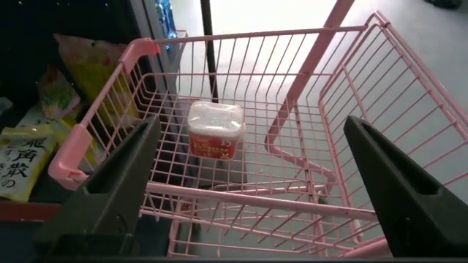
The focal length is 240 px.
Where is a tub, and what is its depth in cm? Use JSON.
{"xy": [214, 131], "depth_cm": 36.1}
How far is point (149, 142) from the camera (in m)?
0.113
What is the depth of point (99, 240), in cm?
6.4
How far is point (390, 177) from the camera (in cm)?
8.4
